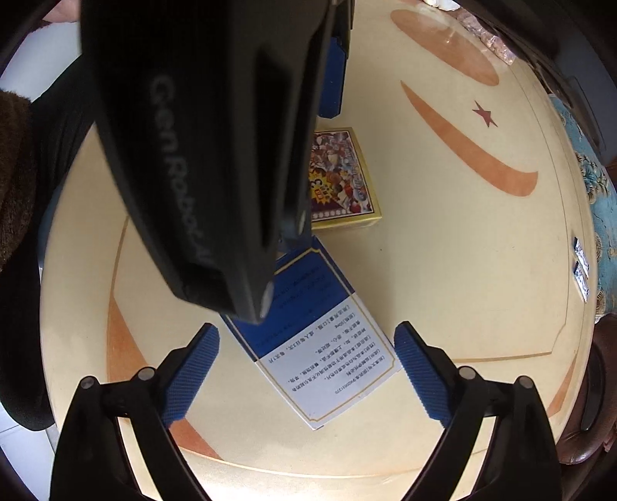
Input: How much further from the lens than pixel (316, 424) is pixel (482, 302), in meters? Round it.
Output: Pixel (482, 302) sits 0.04 m further back.
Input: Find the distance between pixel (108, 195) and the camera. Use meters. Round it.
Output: It's roughly 0.13 m from the lens.
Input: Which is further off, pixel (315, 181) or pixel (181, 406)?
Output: It would be pixel (315, 181).
